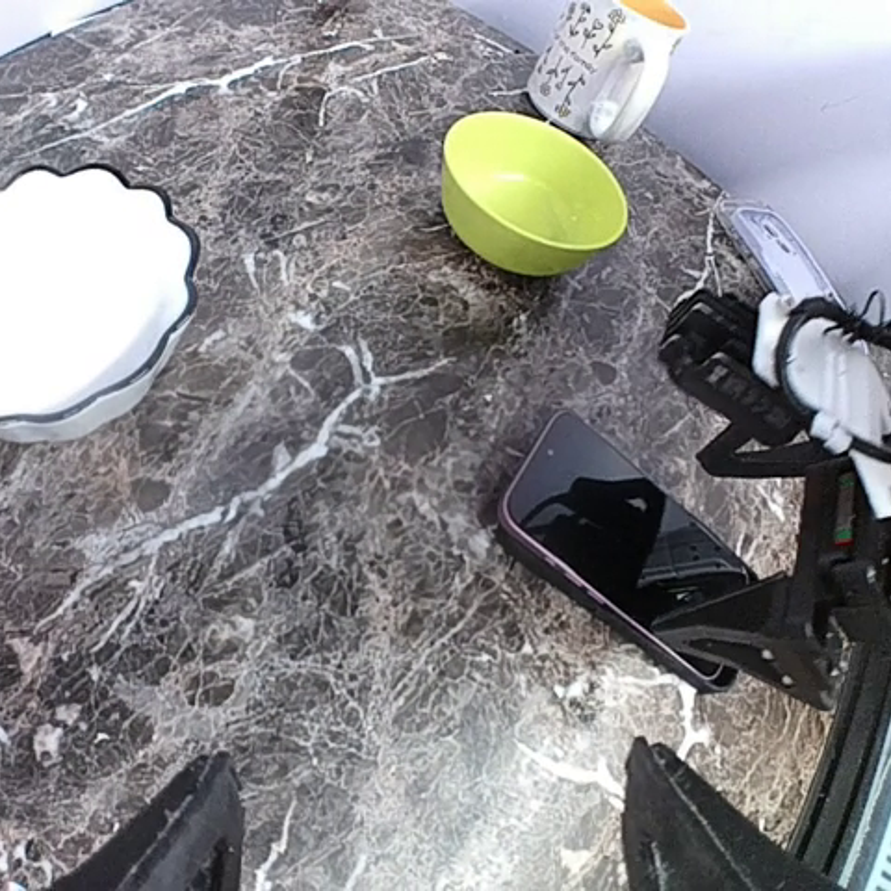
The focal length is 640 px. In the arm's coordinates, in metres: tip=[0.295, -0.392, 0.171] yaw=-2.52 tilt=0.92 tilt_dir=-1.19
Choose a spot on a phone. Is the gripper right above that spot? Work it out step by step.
Phone: at (589, 520)
Spot straight below the gripper: (310, 761)
Gap right in the picture ≈ 0.122 m
Gap up in the picture ≈ 0.107 m
Picture right, in the arm's axes = (cos(yaw), sin(yaw)) = (cos(-2.52), sin(-2.52)) = (-0.813, -0.582)
Picture up, in the arm's axes = (-sin(yaw), cos(yaw)) = (0.582, -0.813)
Move = gap right · picture right + gap up · picture up = 0.122 · (-0.813, -0.582) + 0.107 · (0.582, -0.813) = (-0.037, -0.158) m
Goal = tip + move = (0.295, -0.392) + (-0.037, -0.158) = (0.258, -0.550) m
Distance to move = √((-0.037)² + (-0.158)²) = 0.162 m
Lined up (within 0.02 m)? 0.162 ≥ 0.02, so no
